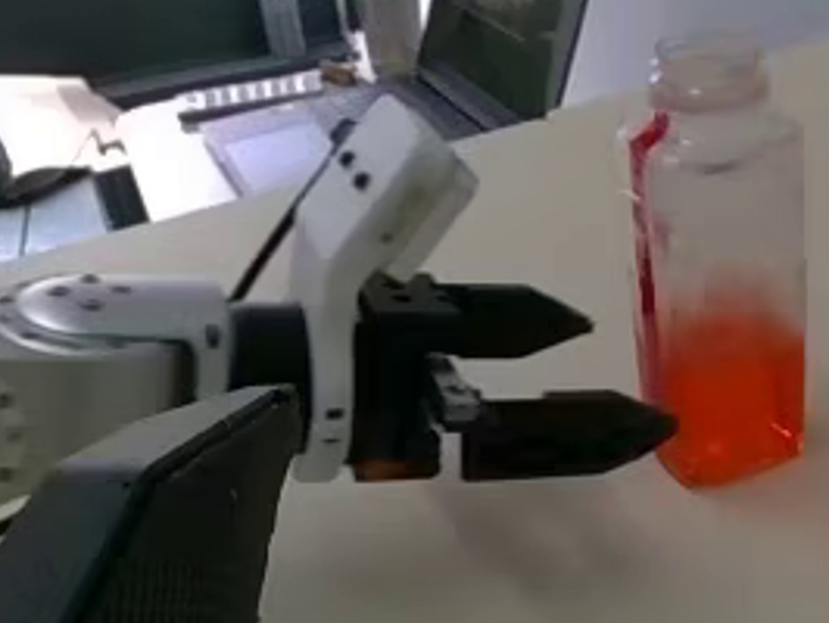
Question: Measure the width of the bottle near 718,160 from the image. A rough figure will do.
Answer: 6 cm

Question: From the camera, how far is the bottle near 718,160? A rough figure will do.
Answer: 38 cm

